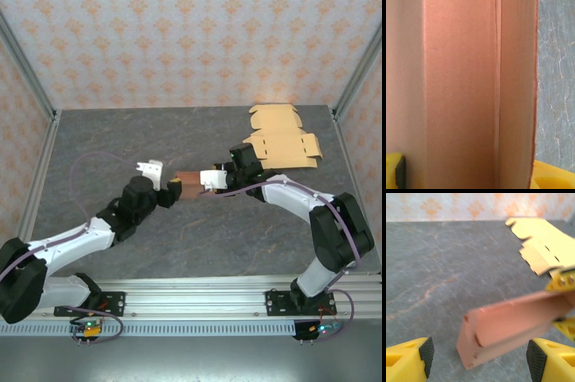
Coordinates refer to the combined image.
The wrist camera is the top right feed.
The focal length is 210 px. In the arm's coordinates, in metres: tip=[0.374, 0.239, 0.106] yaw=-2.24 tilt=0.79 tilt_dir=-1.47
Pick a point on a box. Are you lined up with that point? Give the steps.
Box: at (452, 76)
Where the gripper would land if it went straight down: (455, 164)
Error right in the picture ~ -0.013 m
Error up in the picture ~ 0.037 m
Picture right, in the arm's axes = (cos(yaw), sin(yaw)) = (cos(-2.24), sin(-2.24)) = (-0.620, -0.784)
Picture up, in the arm's axes = (-sin(yaw), cos(yaw)) = (0.784, -0.620)
Move = error right * picture right + error up * picture up = -0.013 * (-0.620, -0.784) + 0.037 * (0.784, -0.620) = (0.037, -0.013) m
New position = tip + move = (0.374, 0.239) + (0.037, -0.013) = (0.411, 0.226) m
Length of the move = sqrt(0.037**2 + (-0.013)**2) = 0.039 m
Lined up (within 0.02 m)? 0.039 >= 0.02, so no
